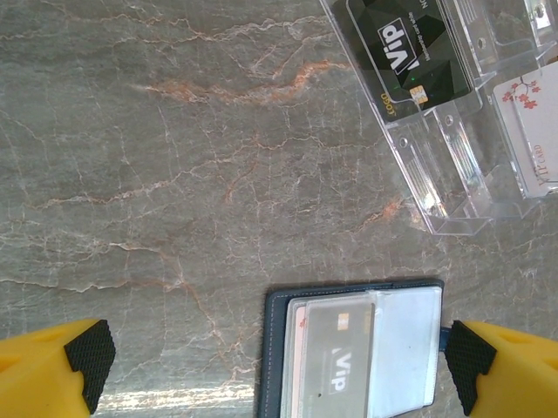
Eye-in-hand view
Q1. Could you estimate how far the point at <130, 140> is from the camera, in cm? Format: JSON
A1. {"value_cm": 16.9}

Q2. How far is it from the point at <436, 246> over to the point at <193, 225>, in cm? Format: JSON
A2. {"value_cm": 19.8}

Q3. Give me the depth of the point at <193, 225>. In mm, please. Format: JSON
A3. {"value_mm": 186}

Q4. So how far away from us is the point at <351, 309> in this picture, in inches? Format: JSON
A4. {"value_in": 8.9}

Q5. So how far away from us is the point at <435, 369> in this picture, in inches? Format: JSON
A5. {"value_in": 10.8}

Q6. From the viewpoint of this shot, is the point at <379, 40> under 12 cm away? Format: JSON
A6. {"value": false}

